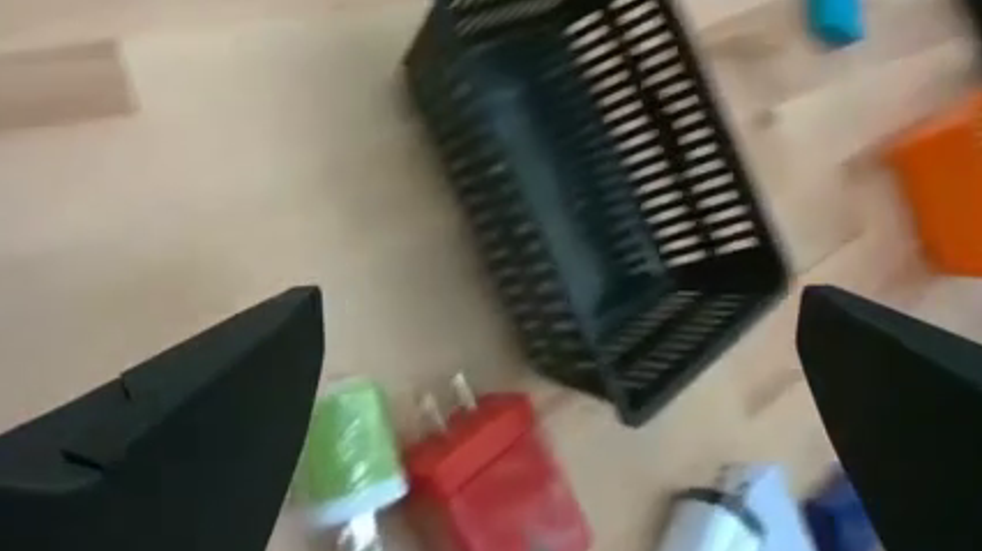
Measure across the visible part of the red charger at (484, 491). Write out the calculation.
Physical size ≈ 4.7 cm
Edges: (417, 523), (553, 459)
Size in the image = √((553 − 417)² + (523 − 459)²) = 150 px
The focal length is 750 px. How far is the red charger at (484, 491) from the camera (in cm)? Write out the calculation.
Depth = focal length × physical size ÷ size in the image = 750 × 4.7 ÷ 150 = 23.5 cm
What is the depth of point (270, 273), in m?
0.23
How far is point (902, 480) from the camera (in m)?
0.08
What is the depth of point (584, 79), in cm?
32.6
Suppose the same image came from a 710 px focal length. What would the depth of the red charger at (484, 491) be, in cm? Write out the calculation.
Depth = focal length × physical size ÷ size in the image = 710 × 4.7 ÷ 150 = 22.2 cm
